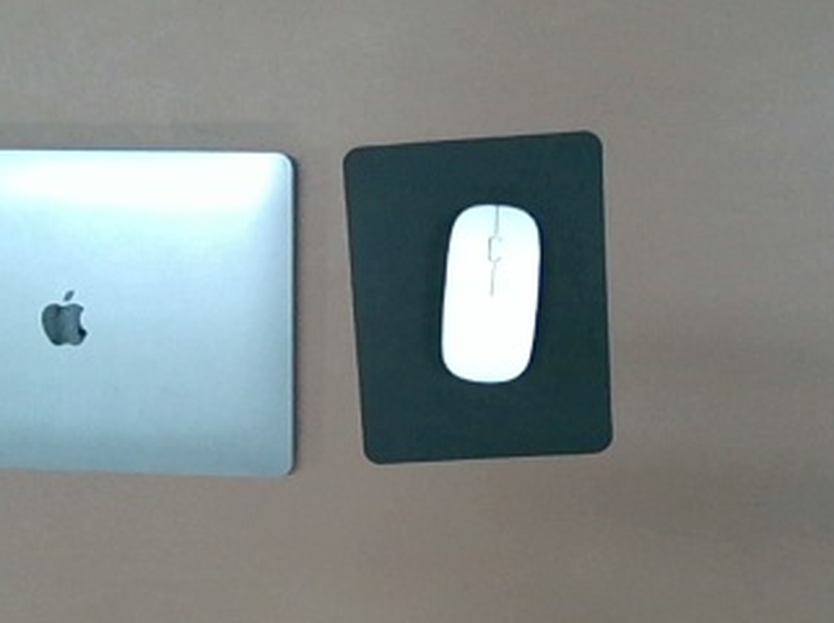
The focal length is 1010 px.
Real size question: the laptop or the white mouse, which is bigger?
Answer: laptop
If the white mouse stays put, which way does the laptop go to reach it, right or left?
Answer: right
